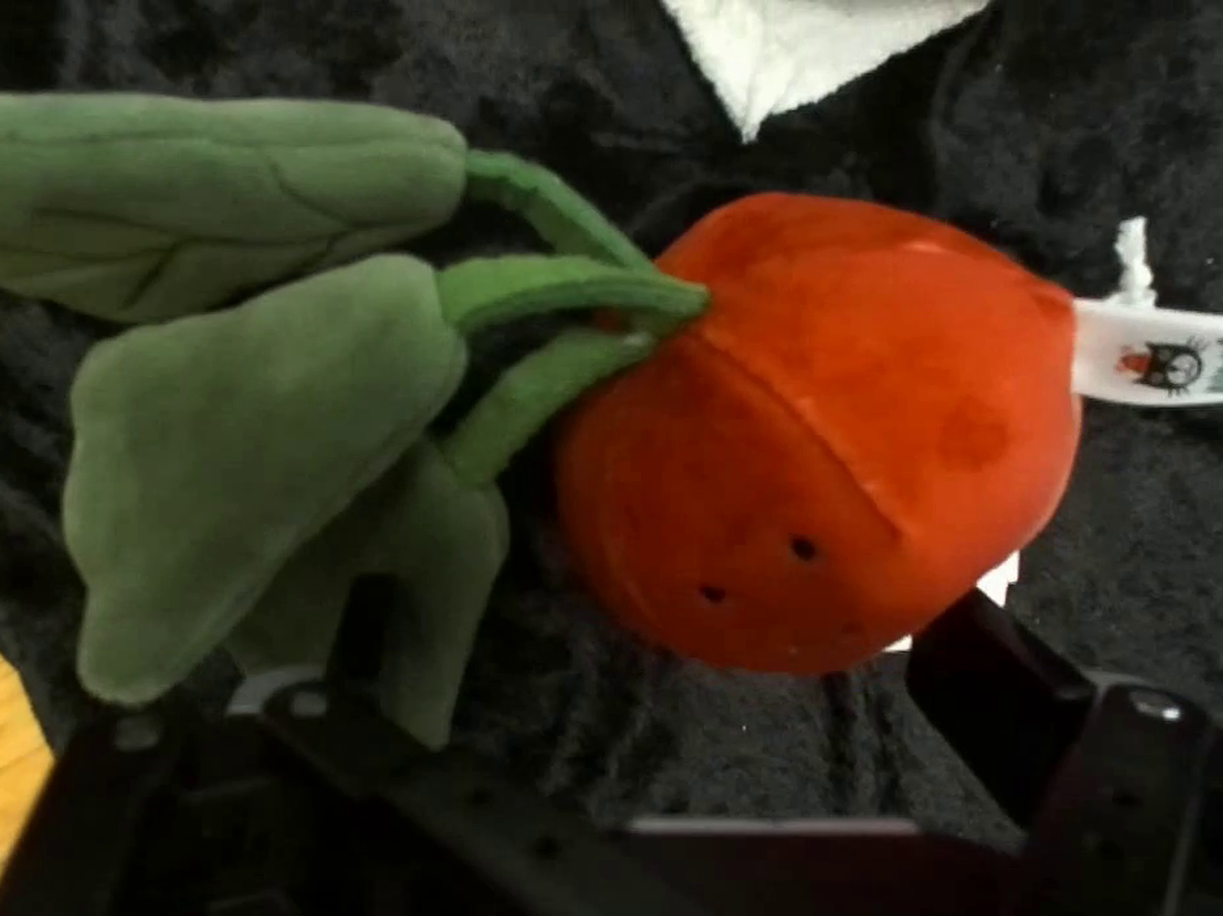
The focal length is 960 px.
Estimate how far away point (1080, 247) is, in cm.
18.7
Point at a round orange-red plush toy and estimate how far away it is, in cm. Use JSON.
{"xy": [827, 433], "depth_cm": 13.0}
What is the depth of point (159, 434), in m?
0.131
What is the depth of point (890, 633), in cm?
13.9
